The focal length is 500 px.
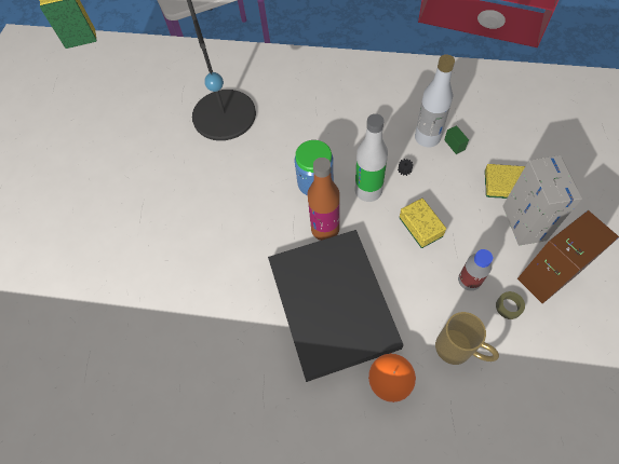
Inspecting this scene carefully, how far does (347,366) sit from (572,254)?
1.398 ft

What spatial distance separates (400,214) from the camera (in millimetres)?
1025

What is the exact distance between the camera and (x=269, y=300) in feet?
3.195

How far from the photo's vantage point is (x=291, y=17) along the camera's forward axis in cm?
265.4

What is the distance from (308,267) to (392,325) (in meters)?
0.196

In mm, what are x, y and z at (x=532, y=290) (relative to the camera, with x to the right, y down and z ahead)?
(428, 114, 943)

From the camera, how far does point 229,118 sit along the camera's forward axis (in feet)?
3.852

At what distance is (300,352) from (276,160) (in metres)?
0.451

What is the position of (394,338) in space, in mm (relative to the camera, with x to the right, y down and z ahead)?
(154, 193, 894)

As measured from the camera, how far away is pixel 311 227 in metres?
1.010

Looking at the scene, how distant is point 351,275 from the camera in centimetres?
95.4

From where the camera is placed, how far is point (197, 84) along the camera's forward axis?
1.248 meters

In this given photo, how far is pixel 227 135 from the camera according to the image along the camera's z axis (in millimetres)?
1151

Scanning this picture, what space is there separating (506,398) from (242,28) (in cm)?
234.7

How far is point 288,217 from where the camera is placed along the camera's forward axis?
105.8 centimetres

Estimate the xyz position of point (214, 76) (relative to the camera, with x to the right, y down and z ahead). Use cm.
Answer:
(-16.9, -27.7, 88.4)

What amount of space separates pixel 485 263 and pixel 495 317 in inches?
5.22

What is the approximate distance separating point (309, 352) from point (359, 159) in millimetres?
375
